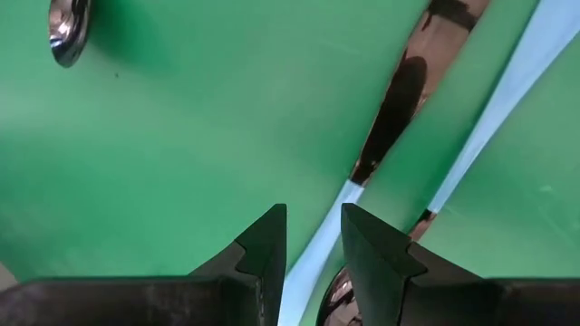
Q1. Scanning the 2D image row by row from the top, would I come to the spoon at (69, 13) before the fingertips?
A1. yes

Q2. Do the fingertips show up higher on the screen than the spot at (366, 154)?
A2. no

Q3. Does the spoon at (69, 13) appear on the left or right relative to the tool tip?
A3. left

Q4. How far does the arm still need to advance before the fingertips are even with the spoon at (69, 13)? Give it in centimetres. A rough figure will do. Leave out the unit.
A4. 6

